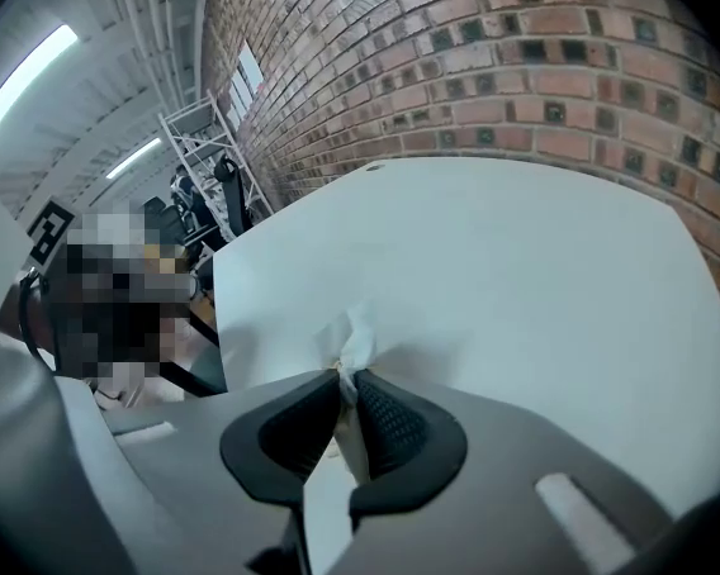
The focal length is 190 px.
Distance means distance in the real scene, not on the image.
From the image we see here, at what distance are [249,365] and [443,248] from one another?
0.716 ft

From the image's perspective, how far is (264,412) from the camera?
0.191 feet

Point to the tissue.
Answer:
(347, 333)

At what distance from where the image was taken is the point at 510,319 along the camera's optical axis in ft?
0.387

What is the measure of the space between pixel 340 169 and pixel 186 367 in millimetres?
2087

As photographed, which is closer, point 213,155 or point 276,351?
point 276,351

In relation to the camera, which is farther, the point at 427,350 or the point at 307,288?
the point at 307,288

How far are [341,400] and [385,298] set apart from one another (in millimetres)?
91

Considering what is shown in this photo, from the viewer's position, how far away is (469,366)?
0.354ft

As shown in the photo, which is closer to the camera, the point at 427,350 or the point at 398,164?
the point at 427,350

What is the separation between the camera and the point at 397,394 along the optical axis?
3.00 inches

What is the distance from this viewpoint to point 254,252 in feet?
1.042

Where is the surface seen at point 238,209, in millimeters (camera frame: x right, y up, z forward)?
(-817, 525, 1081)

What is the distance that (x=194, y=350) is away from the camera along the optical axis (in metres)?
1.459

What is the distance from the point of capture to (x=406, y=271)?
0.180 meters

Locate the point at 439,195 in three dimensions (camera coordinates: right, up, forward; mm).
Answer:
(127, 143, 271)

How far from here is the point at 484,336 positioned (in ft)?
0.385

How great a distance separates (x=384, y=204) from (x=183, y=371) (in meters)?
1.476
